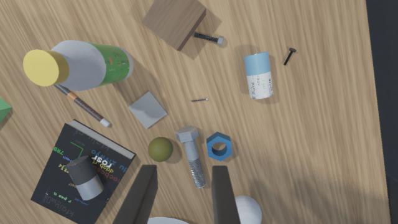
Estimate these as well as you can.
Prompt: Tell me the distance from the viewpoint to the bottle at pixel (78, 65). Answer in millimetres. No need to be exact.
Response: 181 millimetres

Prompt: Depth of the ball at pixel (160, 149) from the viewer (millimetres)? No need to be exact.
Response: 288 millimetres

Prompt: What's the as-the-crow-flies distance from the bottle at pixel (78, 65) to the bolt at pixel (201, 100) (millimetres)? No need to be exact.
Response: 169 millimetres

